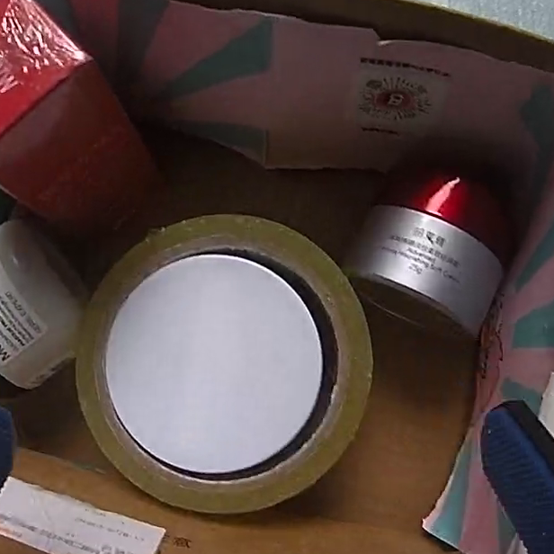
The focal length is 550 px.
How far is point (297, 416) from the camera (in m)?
0.158
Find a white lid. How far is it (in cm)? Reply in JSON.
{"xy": [216, 350], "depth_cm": 16.6}
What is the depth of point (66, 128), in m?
0.142
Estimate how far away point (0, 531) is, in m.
0.126
